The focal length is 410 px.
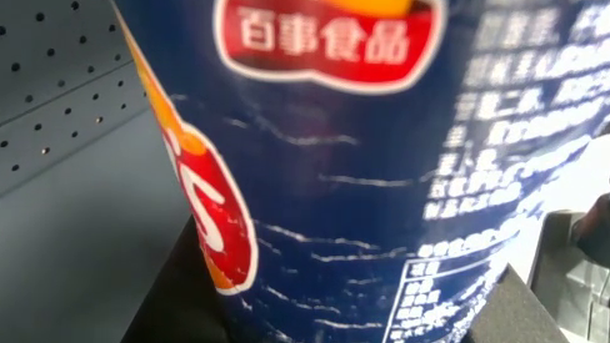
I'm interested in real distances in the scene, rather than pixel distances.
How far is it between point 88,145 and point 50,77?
66mm

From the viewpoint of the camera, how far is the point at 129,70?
323mm

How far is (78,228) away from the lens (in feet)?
0.912

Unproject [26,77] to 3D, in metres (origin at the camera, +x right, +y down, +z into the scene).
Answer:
(-0.173, -0.058, 0.247)

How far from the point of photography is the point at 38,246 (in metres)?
0.262

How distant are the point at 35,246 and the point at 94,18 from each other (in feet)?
0.520

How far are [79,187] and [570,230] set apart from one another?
503 millimetres

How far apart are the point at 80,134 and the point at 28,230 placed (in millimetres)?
80

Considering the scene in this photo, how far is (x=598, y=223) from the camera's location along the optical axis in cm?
43.5

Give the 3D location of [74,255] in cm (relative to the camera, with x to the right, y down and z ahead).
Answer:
(-15.6, 5.7, 26.8)

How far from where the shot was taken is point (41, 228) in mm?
267

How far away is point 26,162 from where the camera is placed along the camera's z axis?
0.893 feet

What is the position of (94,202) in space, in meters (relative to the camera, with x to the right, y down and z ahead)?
(-0.154, 0.023, 0.292)

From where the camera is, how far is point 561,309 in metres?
0.397

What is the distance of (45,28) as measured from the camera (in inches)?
9.61

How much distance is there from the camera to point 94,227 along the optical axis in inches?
11.13

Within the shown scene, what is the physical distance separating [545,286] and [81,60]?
1.519 feet

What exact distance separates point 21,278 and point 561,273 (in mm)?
482
